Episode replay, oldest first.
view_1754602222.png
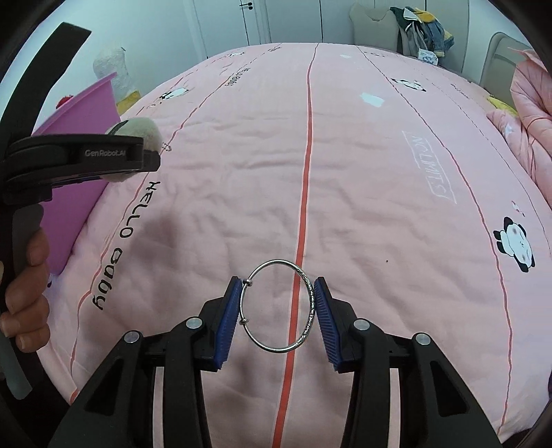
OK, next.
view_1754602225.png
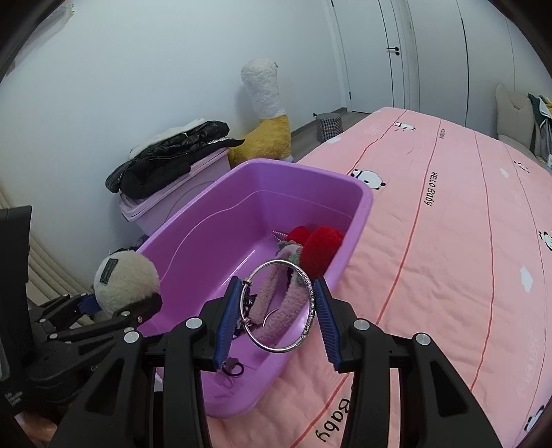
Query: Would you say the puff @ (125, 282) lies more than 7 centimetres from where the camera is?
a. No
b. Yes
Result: b.
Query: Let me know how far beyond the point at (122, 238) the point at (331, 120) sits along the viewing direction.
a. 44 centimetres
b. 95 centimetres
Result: a.
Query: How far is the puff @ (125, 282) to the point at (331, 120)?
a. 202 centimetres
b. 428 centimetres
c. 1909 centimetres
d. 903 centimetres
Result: a.
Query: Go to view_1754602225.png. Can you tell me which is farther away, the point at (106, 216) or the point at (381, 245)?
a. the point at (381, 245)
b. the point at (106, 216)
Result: b.
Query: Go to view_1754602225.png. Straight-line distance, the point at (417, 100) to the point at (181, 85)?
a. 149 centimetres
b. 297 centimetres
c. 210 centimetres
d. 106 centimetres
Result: c.
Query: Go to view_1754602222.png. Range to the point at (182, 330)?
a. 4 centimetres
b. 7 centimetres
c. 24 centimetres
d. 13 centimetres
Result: b.
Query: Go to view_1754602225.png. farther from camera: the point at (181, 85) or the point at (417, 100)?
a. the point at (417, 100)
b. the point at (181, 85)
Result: a.
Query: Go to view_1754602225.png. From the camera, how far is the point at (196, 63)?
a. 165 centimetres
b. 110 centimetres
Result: b.
